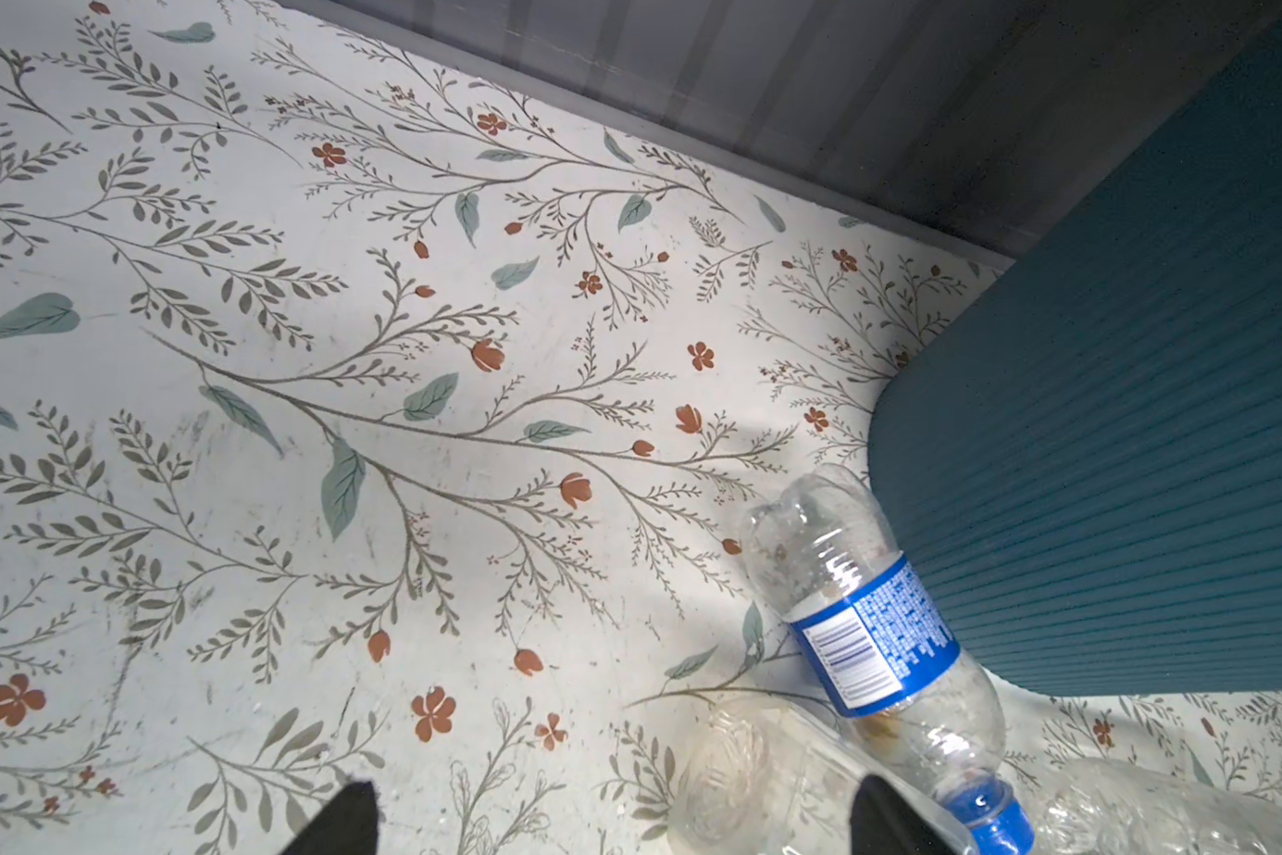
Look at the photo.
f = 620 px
Measuring sideways from the blue-labelled bottle located at 910,692, which edge of the frame, left or right, could a ruler reach in the shortest distance?
a. left
b. right
b.
Tapping the blue-labelled bottle located at 910,692 on its left edge sends it which way, away from the centre or toward the centre of the image?
a. away from the centre
b. toward the centre
a.
Would a gripper starting at the right edge of the image have more or less risk of hitting the blue label located at 879,646 than one at the left edge?
a. less
b. more
b.
